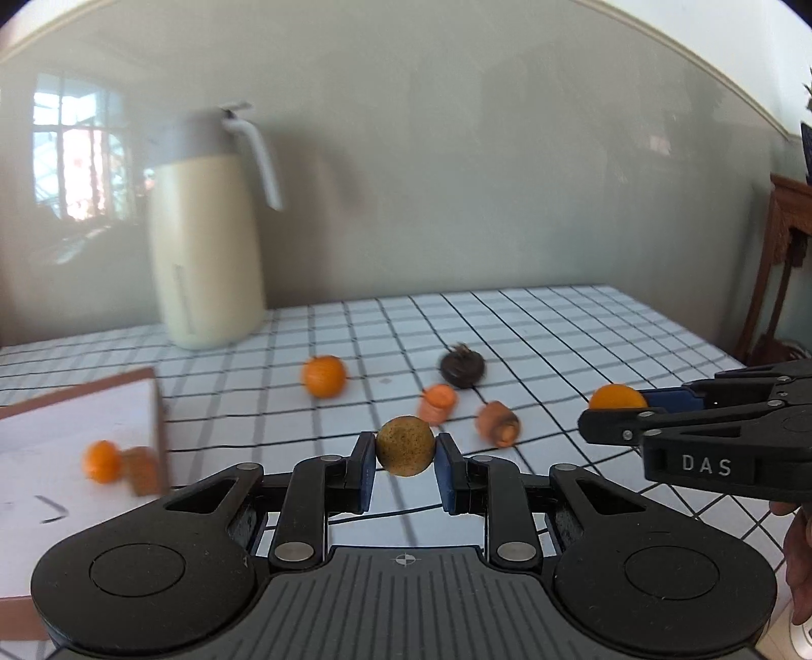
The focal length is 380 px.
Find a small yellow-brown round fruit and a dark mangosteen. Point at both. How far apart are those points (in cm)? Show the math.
Small yellow-brown round fruit: at (405, 446), depth ≈ 13.8 cm
Dark mangosteen: at (461, 367), depth ≈ 33.5 cm
Difference across the image ≈ 5.4 cm
Depth difference = 33.5 - 13.8 = 19.7 cm
Total distance = sqrt(difference across the image^2 + depth difference^2) = sqrt(5.4^2 + 19.7^2) = 20.4 cm
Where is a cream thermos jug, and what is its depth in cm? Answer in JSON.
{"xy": [208, 254], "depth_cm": 35.9}
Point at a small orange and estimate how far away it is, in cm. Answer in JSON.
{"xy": [102, 461], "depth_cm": 20.1}
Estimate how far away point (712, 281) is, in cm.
74.7
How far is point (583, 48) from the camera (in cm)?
44.7
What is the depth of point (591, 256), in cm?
62.9
